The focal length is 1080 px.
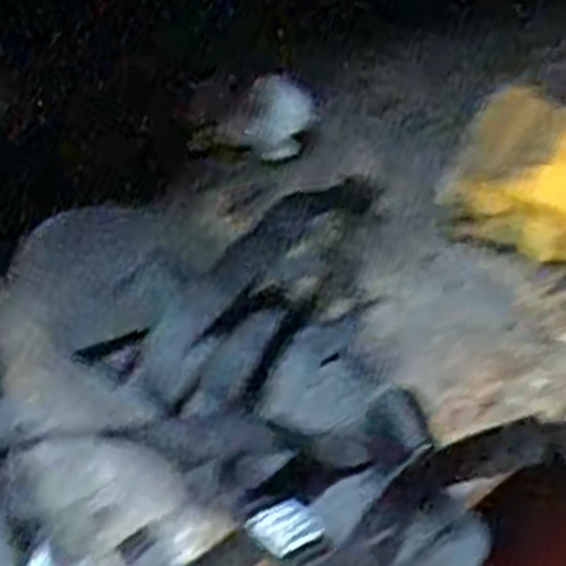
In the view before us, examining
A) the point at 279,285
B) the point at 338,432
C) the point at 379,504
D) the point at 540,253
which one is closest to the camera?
the point at 379,504

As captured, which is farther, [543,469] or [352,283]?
[352,283]

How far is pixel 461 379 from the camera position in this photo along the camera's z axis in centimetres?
51.5

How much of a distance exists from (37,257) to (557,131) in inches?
10.31

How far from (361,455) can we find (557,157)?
0.191 meters

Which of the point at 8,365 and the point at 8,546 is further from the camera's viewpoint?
the point at 8,365

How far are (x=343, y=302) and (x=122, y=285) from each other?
10.6 centimetres

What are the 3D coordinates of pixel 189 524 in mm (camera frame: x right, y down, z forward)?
(-40, 104, 462)

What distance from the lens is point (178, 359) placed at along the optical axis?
468mm

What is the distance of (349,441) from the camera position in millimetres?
457

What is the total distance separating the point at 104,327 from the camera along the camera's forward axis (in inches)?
19.14

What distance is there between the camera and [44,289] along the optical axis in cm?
49.7

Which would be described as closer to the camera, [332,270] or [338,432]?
[338,432]

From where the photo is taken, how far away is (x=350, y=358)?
49.7cm

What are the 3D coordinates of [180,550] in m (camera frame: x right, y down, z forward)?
(-0.044, 0.115, 0.461)

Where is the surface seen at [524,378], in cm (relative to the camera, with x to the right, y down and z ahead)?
(11.6, 4.6, 52.3)

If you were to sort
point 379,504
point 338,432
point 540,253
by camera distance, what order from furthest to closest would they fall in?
point 540,253
point 338,432
point 379,504

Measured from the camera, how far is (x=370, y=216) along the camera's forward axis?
549 mm

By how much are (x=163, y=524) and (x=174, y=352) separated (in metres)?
0.075

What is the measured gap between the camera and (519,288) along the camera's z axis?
1.808 ft

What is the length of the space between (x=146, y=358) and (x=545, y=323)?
0.657 ft

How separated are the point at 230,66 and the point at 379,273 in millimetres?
134

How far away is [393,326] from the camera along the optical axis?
52.4 cm
